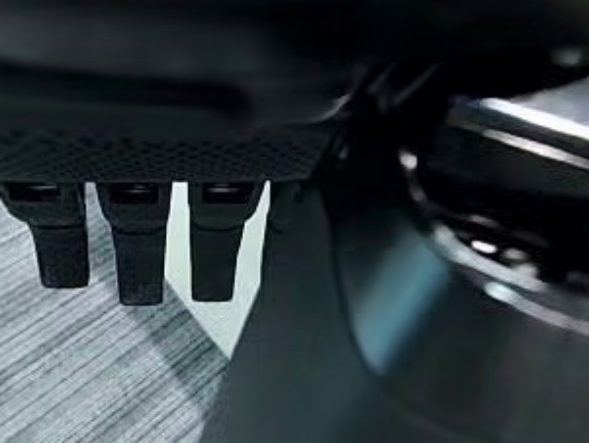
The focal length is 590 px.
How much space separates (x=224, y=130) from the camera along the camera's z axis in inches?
2.56

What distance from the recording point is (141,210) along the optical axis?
0.438ft

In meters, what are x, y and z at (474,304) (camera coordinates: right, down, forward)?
(0.016, 0.008, 0.059)

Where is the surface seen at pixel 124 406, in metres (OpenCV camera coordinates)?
(-0.172, 0.188, 0.577)

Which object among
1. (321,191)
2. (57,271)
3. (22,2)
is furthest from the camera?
(57,271)

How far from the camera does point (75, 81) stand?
54 mm

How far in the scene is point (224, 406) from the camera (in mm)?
85

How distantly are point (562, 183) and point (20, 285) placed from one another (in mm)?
587

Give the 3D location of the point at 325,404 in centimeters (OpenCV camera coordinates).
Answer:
(0.3, 2.1, 6.7)

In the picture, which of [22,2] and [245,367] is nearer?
[22,2]

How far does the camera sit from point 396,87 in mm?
68

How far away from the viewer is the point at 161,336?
61.4 centimetres

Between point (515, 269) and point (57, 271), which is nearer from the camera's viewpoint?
point (515, 269)

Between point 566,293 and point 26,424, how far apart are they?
578mm

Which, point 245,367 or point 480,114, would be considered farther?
point 245,367

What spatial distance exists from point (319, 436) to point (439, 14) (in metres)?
0.045

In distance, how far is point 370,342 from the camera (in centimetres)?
6.3

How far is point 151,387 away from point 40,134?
574 mm

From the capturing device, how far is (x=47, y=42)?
0.050 metres

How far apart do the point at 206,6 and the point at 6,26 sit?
17 millimetres

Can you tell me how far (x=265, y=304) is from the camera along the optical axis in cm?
8.0

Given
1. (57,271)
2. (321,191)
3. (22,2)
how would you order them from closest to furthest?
(22,2), (321,191), (57,271)

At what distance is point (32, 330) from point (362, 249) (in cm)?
56.8
